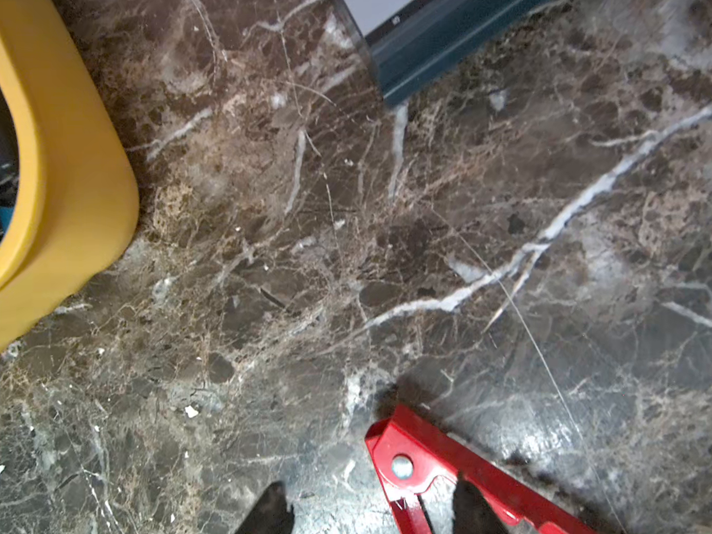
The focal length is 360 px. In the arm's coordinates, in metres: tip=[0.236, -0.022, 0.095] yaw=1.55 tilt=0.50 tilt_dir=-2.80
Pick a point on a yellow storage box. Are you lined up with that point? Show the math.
Yellow storage box: at (77, 205)
Spot straight below the gripper: (396, 415)
Gap right in the picture ≈ -0.135 m
Gap up in the picture ≈ 0.086 m
Picture right, in the arm's axes = (cos(yaw), sin(yaw)) = (cos(1.55), sin(1.55)) = (0.021, 1.000)
Picture up, in the arm's axes = (-sin(yaw), cos(yaw)) = (-1.000, 0.021)
Move = gap right · picture right + gap up · picture up = -0.135 · (0.021, 1.000) + 0.086 · (-1.000, 0.021) = (-0.089, -0.133) m
New position = tip + move = (0.236, -0.022) + (-0.089, -0.133) = (0.147, -0.155) m
Length of the move = √((-0.089)² + (-0.133)²) = 0.160 m
Lined up (within 0.02 m)? 0.160 ≥ 0.02, so no
